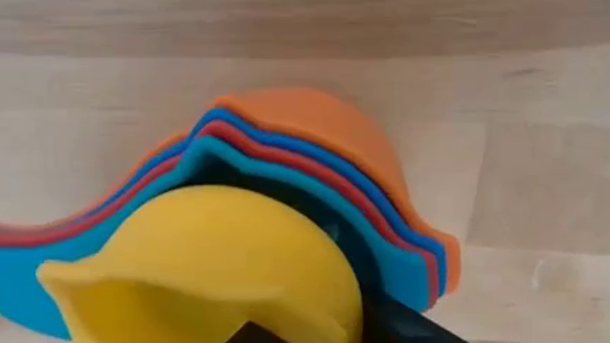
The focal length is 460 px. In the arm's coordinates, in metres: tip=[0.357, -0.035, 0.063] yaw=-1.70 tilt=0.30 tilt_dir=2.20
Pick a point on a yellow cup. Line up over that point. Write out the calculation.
Yellow cup: pixel (209, 288)
Where the gripper would land: (333, 304)
Error right in the picture ≈ -0.022 m
Error up in the picture ≈ 0.018 m
Picture right, in the arm's axes = (cos(yaw), sin(yaw)) = (cos(-1.70), sin(-1.70)) = (-0.129, -0.992)
Picture up, in the arm's axes = (-sin(yaw), cos(yaw)) = (0.992, -0.129)
Move = error right × picture right + error up × picture up = -0.022 × (-0.129, -0.992) + 0.018 × (0.992, -0.129) = (0.021, 0.020) m
Target = tip + move = (0.357, -0.035) + (0.021, 0.020) = (0.378, -0.015) m
Distance to move = √(0.021² + 0.020²) = 0.029 m
Lined up to begin with (within 0.02 m)? 0.029 ≥ 0.02, so no
